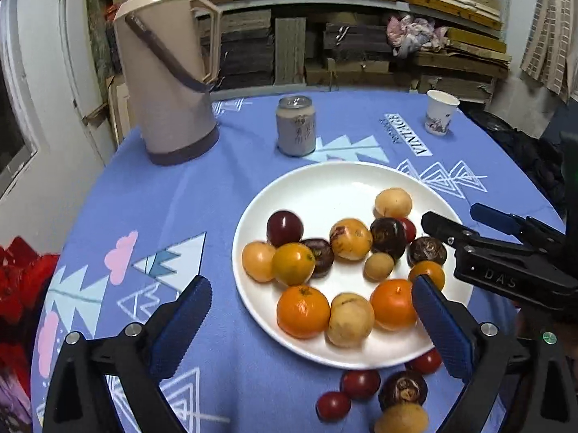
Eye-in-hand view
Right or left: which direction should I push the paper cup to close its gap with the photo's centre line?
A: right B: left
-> B
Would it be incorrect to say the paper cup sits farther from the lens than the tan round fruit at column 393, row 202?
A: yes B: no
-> B
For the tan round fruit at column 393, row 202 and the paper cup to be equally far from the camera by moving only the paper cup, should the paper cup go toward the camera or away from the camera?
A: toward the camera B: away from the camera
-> A
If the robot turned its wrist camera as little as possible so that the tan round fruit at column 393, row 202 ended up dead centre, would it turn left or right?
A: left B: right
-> B
